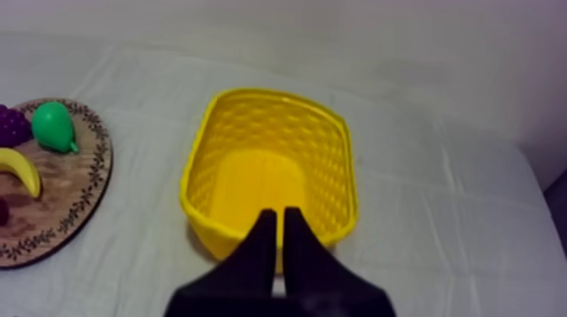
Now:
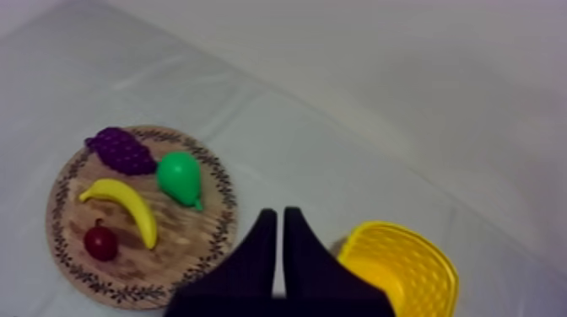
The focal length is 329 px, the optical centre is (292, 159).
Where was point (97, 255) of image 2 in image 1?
out of view
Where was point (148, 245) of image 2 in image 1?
[33, 195]
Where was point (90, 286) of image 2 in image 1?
out of view
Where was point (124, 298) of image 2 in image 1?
[19, 254]
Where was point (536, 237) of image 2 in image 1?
[433, 98]
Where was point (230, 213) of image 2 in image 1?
[104, 144]
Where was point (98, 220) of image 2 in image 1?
out of view
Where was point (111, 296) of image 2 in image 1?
[7, 256]
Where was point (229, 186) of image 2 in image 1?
[99, 123]
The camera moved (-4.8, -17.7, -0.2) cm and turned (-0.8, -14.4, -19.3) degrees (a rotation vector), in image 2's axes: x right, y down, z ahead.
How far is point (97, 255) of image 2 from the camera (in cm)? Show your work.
In image 1: out of view, so can't triangulate
Estimated depth ≈ 36.8 cm
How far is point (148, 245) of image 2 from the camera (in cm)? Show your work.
In image 1: (33, 195)
Lens distortion: too large to triangulate
Estimated depth ≈ 40.5 cm
